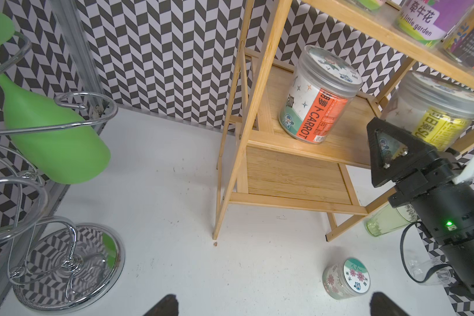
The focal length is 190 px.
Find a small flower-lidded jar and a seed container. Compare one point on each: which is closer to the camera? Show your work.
Small flower-lidded jar: at (347, 279), depth ≈ 45.0 cm
Seed container: at (434, 111), depth ≈ 22.8 cm
Comparison: 22.8 < 45.0
Answer: seed container
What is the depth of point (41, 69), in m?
0.400
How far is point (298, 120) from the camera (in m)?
0.260
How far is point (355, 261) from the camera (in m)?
0.483
